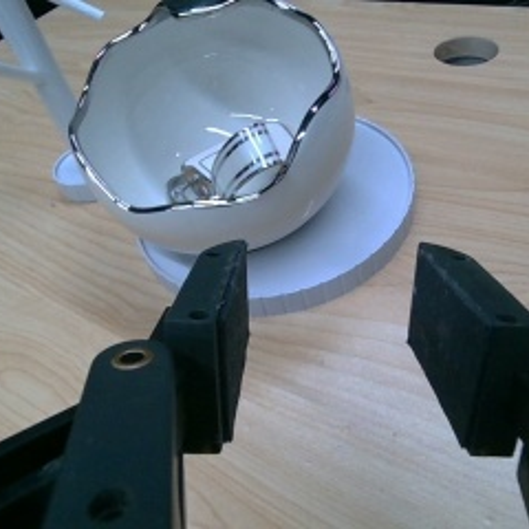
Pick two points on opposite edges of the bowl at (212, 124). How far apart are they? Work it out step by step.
Actual size: about 13.1 cm
Edges: (69, 134), (353, 119)
Size in the image = sqrt((353 - 69)^2 + (134 - 119)^2) = 284 px
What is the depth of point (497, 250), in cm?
24.7
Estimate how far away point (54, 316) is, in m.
0.268
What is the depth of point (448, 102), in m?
0.342
